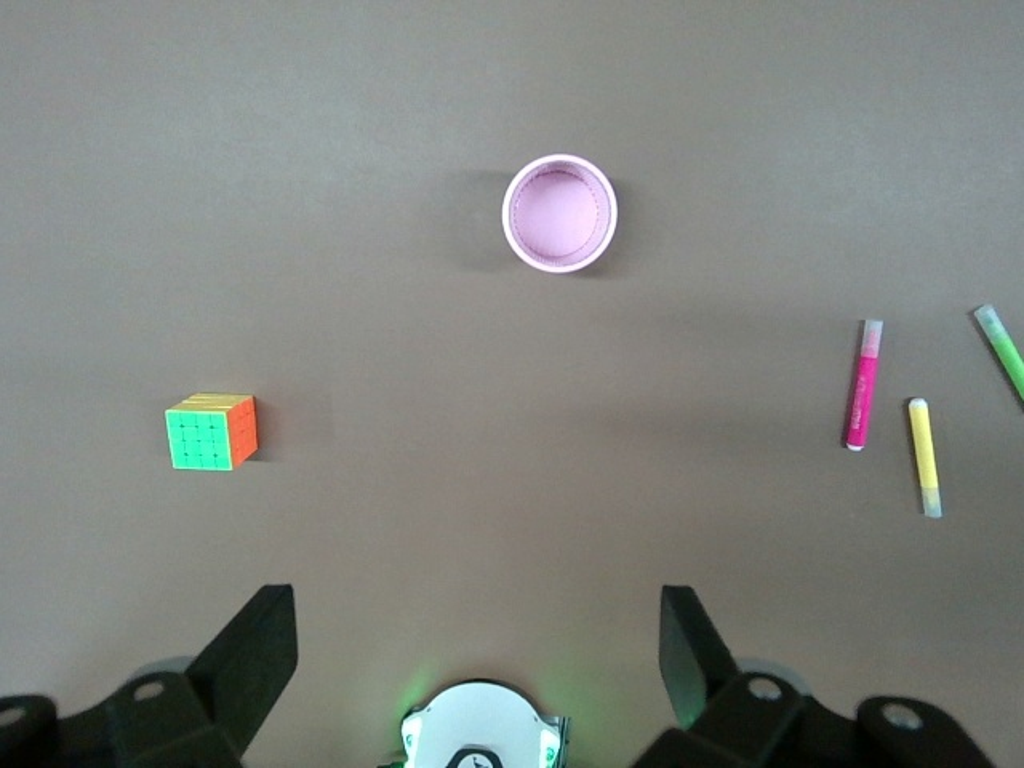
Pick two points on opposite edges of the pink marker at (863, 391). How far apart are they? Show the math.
Physical size ~ 13.0 cm
Opposite edges: (854, 450), (874, 321)
Size in pixels = sqrt((874 - 854)**2 + (450 - 321)**2) = 131 px
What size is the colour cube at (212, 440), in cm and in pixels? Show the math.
Physical size ~ 7.5 cm
Opposite edges: (212, 394), (212, 469)
Size in pixels = 469 - 394 = 75 px
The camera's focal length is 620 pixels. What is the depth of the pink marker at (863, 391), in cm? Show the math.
Depth = focal length * physical size / size in pixels = 620 * 13.0 / 131 = 61.5 cm
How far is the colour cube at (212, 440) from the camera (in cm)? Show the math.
Depth = focal length * physical size / size in pixels = 620 * 7.5 / 75 = 62.0 cm
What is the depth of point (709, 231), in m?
0.571
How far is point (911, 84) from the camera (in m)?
0.532
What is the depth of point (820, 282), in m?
0.581
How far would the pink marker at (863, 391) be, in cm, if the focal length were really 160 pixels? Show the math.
Depth = focal length * physical size / size in pixels = 160 * 13.0 / 131 = 15.9 cm
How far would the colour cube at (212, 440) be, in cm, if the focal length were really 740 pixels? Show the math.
Depth = focal length * physical size / size in pixels = 740 * 7.5 / 75 = 74.0 cm
